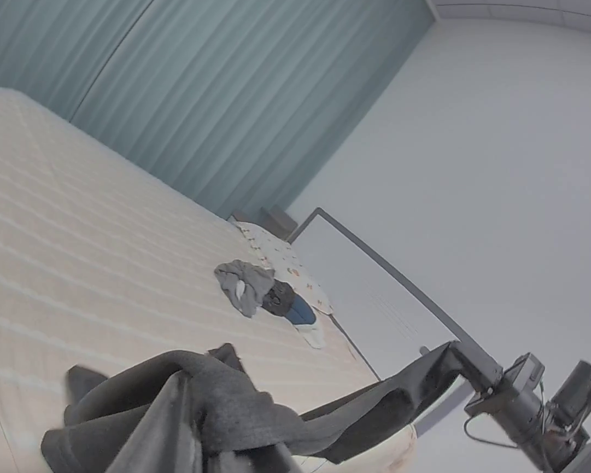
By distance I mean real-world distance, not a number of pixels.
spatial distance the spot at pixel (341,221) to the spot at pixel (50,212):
172 centimeters
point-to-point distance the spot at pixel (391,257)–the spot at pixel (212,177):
126 centimeters
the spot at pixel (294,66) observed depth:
180 centimeters
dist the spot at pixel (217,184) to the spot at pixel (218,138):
33 centimeters
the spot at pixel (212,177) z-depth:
190 centimeters
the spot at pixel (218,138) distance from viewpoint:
178 centimeters
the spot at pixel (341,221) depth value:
196 centimeters
